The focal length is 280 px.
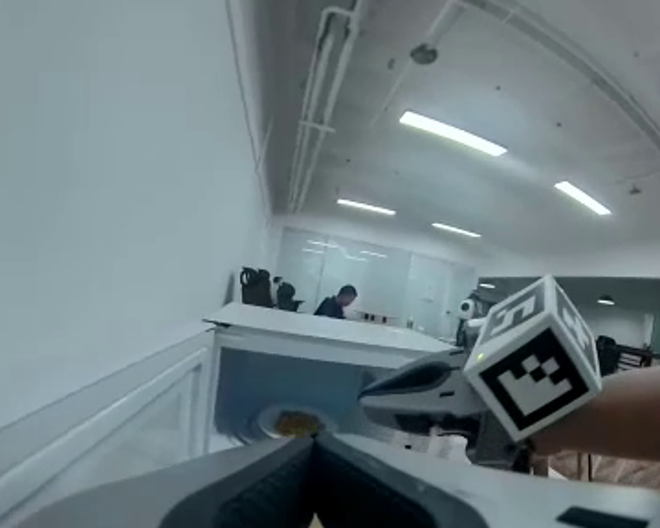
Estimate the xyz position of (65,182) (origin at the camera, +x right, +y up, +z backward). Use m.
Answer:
(-0.469, 0.165, -0.372)

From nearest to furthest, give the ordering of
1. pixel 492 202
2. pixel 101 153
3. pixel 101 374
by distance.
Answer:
1. pixel 101 374
2. pixel 101 153
3. pixel 492 202

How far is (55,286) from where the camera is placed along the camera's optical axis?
14.76 inches

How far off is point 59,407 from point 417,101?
4.01 metres

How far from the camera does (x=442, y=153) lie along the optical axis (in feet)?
13.69

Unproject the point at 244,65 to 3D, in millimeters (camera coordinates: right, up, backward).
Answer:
(-448, 1126, -1361)

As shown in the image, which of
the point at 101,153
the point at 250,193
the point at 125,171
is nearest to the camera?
the point at 101,153

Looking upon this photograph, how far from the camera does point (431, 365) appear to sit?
250 millimetres

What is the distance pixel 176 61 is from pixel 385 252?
4854mm

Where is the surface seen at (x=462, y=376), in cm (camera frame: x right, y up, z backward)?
(11.5, -9.3, -21.4)

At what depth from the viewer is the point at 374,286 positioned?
16.951 ft

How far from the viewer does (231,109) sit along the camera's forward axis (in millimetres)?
1399

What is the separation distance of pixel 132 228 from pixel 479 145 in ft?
10.17

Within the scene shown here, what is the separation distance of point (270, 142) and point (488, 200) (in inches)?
165.08

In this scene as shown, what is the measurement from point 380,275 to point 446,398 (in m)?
5.08

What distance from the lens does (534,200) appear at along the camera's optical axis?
15.195 feet

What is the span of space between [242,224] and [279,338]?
2.24 meters

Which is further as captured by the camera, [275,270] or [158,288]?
[275,270]

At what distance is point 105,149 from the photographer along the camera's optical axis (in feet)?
1.55

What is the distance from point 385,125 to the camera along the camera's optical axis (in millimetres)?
3848

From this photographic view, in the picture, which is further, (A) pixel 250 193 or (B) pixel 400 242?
(B) pixel 400 242

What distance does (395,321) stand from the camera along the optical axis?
202.12 inches

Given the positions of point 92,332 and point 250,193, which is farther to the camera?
point 250,193
